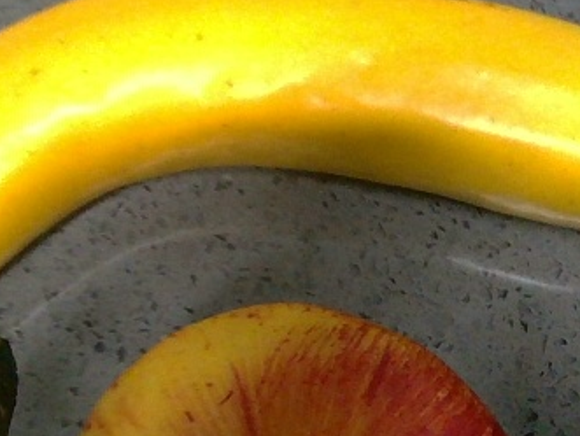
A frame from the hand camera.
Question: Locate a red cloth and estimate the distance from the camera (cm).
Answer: Not in this picture.

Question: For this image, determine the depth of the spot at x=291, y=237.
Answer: 16 cm.

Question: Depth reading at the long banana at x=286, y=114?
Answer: 14 cm.

